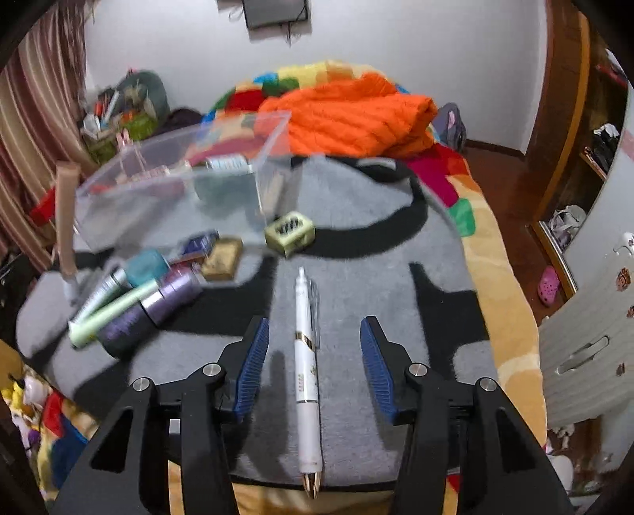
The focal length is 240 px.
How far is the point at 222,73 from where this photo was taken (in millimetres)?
1273

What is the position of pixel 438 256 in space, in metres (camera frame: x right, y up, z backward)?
(0.102, 0.005, -0.179)

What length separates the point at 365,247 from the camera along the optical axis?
192 millimetres

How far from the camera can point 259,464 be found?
91mm

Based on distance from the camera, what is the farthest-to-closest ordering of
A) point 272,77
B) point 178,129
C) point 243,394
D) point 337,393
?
point 178,129
point 272,77
point 337,393
point 243,394

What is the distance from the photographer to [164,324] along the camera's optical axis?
0.490ft

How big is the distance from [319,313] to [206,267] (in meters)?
0.091

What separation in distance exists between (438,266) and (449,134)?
5.252 ft

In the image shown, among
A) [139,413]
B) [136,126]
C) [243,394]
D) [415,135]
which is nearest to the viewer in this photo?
[139,413]

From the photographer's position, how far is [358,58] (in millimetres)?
1192

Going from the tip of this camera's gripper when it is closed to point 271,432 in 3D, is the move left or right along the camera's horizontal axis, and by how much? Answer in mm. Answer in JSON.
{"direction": "left", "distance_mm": 22}

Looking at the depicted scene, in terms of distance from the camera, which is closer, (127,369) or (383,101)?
(127,369)

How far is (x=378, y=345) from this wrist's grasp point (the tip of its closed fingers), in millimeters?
45

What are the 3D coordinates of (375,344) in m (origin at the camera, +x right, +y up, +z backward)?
(0.025, -0.033, -0.093)

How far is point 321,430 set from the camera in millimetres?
104

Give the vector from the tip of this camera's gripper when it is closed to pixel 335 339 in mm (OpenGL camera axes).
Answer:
(13, -9, -13)

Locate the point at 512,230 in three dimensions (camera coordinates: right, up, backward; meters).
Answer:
(1.107, 0.180, -1.005)

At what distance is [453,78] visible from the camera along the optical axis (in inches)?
45.78

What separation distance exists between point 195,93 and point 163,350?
1975 millimetres

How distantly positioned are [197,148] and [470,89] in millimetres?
1986

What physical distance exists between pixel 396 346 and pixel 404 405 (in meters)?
0.030

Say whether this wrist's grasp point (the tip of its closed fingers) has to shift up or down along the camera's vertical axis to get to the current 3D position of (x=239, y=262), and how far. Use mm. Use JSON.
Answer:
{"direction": "up", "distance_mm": 37}

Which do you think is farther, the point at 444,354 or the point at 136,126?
the point at 136,126

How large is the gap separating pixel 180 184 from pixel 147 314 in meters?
0.099

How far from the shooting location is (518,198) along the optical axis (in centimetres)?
117.5

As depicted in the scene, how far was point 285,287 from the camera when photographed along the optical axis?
17.1cm

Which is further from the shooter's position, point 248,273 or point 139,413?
point 248,273
